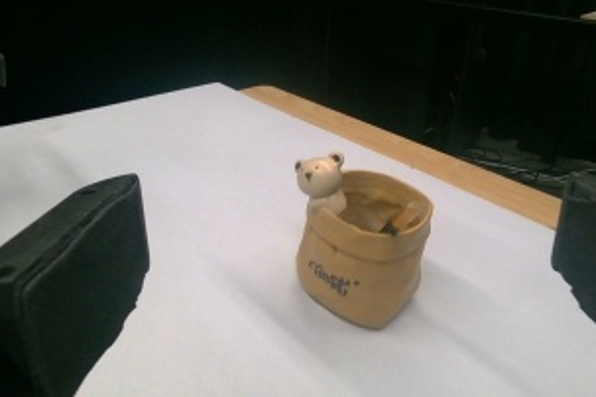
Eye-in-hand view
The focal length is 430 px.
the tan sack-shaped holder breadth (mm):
75
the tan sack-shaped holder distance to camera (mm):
250
